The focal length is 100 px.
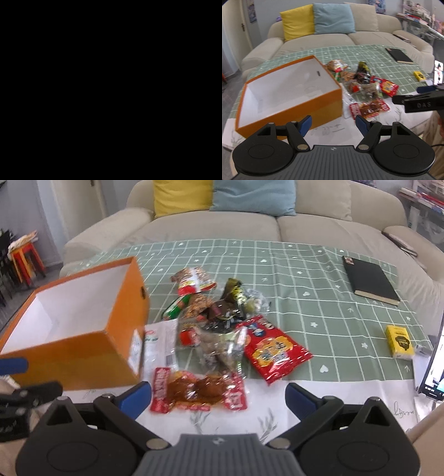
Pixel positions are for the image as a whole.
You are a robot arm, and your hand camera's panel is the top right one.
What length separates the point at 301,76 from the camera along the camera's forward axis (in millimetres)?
395

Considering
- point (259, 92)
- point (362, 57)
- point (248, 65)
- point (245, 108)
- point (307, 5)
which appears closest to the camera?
point (245, 108)

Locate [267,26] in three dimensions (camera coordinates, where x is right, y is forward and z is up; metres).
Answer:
(-0.983, 1.063, 0.983)

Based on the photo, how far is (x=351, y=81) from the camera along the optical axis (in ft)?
1.217

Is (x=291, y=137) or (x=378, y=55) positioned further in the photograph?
(x=378, y=55)

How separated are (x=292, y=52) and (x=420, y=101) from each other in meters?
0.800

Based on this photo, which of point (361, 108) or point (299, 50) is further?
point (299, 50)

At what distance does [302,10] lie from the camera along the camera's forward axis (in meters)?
0.835

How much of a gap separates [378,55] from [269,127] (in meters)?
0.670

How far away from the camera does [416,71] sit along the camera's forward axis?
16.84 inches

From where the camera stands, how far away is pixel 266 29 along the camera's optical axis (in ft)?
3.601

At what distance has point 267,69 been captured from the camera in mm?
564

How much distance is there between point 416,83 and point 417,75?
5.4 cm

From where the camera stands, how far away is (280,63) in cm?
60.1

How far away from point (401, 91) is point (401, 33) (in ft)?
3.980

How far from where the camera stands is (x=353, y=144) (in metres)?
0.242

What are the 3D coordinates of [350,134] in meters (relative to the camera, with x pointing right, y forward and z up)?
(0.046, 0.264, -0.115)

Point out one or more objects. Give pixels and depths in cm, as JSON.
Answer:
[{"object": "orange box", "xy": [291, 115], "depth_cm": 20.6}, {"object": "black packet", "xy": [362, 72], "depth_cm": 39.0}]
